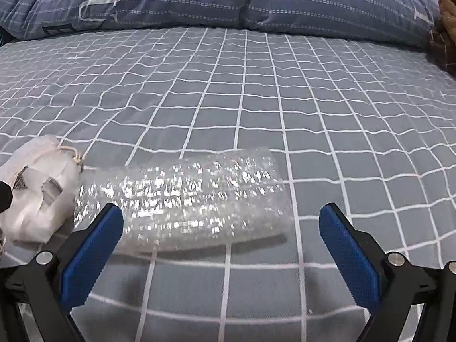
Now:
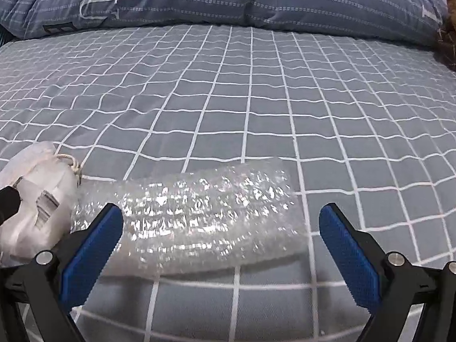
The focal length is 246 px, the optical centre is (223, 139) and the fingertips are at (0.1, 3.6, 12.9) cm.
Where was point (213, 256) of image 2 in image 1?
[205, 233]
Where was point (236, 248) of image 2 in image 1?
[227, 226]
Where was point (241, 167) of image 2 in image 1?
[231, 154]
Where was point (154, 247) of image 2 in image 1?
[152, 224]
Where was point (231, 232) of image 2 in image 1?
[222, 211]
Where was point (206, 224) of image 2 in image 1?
[199, 204]
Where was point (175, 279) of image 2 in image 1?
[170, 258]
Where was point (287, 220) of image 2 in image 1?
[274, 202]
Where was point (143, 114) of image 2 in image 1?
[141, 111]
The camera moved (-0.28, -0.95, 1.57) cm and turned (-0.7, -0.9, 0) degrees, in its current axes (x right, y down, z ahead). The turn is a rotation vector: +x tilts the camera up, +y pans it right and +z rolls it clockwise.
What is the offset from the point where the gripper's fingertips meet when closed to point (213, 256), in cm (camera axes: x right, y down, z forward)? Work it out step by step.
In image 1: (205, 233)
Lens distortion: too large to triangulate
Estimated depth ≈ 12.2 cm
Right of the camera ≈ -0.5 cm
Down from the camera ≈ 6.3 cm
From the fingertips = (right, down, depth) − fingertips = (-0.5, 6.3, 12.2) − (0.1, 3.6, 12.9) = (-0.6, 2.7, -0.7) cm
Between the fingers? no
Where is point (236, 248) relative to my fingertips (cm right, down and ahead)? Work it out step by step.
In image 1: (227, 226)
Lens distortion: too large to triangulate
Estimated depth ≈ 12.4 cm
Right of the camera ≈ 0.7 cm
Down from the camera ≈ 5.9 cm
From the fingertips = (right, down, depth) − fingertips = (0.7, 5.9, 12.4) − (0.1, 3.6, 12.9) = (0.6, 2.3, -0.5) cm
Between the fingers? no
